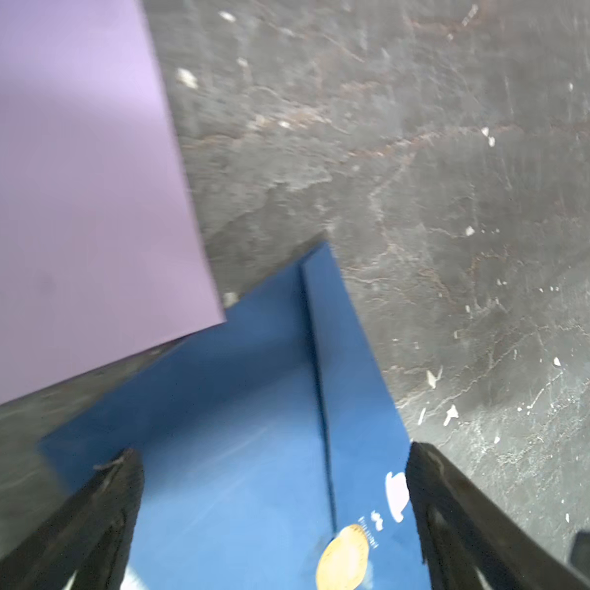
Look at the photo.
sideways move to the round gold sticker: Right by 2.8 centimeters.
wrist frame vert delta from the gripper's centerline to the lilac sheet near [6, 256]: Up by 5.5 centimeters.
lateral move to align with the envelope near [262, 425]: Left by 0.5 centimeters.
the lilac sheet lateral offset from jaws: Left by 6.9 centimeters.
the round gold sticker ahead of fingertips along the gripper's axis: 1.1 centimeters.
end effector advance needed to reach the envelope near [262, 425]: 2.3 centimeters.
